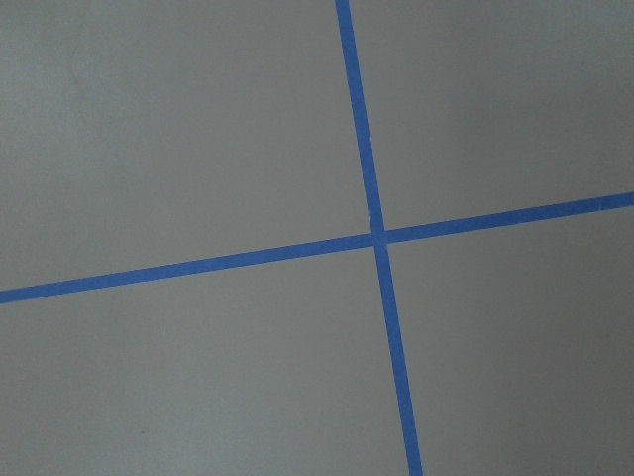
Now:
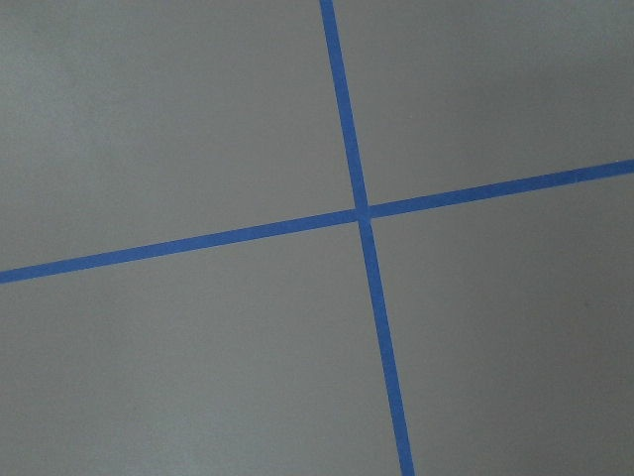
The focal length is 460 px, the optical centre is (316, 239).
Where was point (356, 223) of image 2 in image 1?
[371, 248]
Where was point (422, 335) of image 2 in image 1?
[438, 364]
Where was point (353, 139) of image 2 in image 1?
[370, 161]
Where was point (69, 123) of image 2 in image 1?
[77, 139]
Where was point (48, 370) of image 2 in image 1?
[52, 392]
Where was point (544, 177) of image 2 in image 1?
[567, 204]
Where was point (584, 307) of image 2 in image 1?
[605, 339]
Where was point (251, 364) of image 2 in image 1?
[261, 390]
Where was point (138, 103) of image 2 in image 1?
[148, 120]
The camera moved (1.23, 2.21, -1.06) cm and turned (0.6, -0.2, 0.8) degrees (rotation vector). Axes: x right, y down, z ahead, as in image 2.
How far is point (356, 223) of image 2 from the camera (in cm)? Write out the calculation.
In image 1: (371, 248)
Lens distortion: small
Corrected for the turn = (371, 248) rotated by (-0.6, 0.2, -0.8) degrees = (373, 252)
Disparity in y = 252 - 223 = 29 px
Pixels from centre = 252 - 239 = 13 px
Depth = (focal length × move down - pixels from centre × move ahead) / disparity = (460 × 2.21 - 13 × (-1.06)) / 29 = (1016.6 - (-13.78)) / 29 = 1030.38 / 29 = 35.5 cm
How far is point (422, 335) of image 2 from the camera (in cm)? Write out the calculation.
In image 1: (438, 364)
Lens distortion: small
Corrected for the turn = (438, 364) rotated by (-0.6, 0.2, -0.8) degrees = (442, 368)
Disparity in y = 368 - 335 = 33 px
Pixels from centre = 368 - 239 = 129 px
Depth = (focal length × move down - pixels from centre × move ahead) / disparity = (460 × 2.21 - 129 × (-1.06)) / 33 = (1016.6 - (-136.74)) / 33 = 1153.34 / 33 = 34.9 cm
